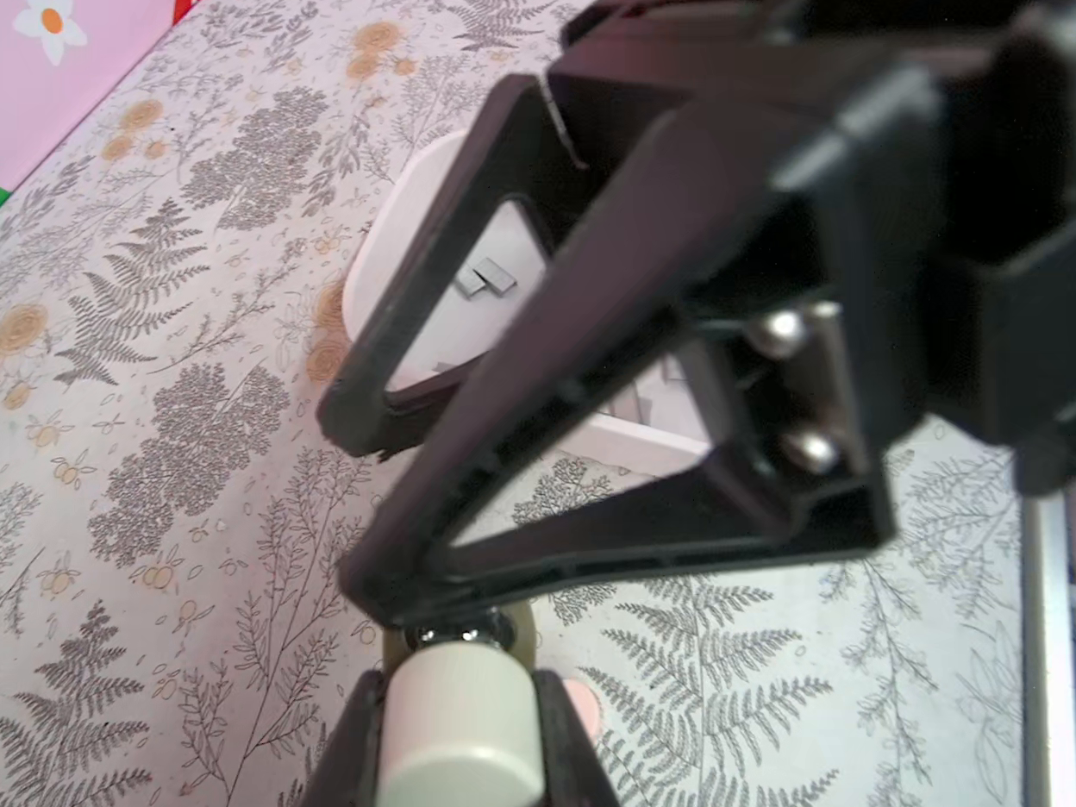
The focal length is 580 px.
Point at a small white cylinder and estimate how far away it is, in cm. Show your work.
Location: (460, 766)
Edge pixels: (380, 751), (541, 751)
Apparent size = 541 - 380 = 161 px
Actual size ≈ 2.0 cm
Distance = focal length × actual size / apparent size = 580 × 2.0 / 161 = 7.2 cm
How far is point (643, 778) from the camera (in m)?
0.236
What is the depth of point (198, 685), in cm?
27.9
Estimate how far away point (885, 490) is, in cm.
7.8
